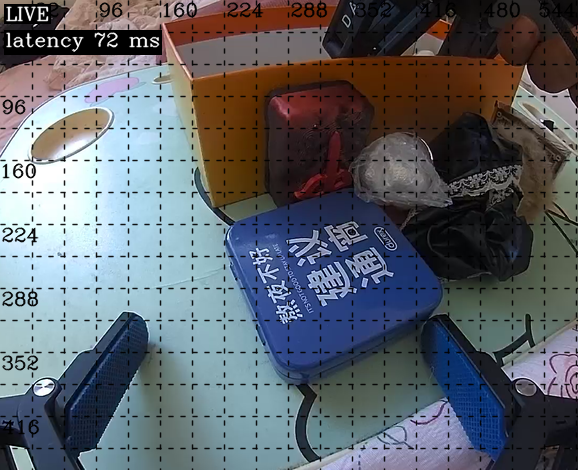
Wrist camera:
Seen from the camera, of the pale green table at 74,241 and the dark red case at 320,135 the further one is the pale green table.
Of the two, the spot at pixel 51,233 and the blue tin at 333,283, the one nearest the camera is the blue tin at 333,283.
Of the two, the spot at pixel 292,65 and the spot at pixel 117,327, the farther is the spot at pixel 292,65.
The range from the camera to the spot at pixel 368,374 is 11cm.
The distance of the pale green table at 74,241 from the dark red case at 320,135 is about 13cm.
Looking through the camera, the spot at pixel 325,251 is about 12cm away.
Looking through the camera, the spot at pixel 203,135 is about 13cm away.
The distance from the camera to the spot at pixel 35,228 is 15cm.
